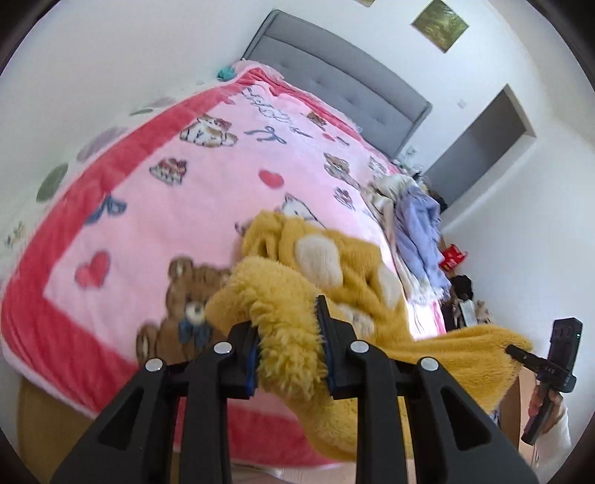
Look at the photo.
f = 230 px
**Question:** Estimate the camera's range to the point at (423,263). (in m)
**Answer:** It's 0.76 meters away.

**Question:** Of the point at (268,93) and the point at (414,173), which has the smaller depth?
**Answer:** Should be the point at (268,93).

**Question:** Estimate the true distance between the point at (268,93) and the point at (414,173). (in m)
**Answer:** That's roughly 1.49 meters.

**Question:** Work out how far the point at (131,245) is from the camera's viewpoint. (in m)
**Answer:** I'd estimate 0.34 meters.

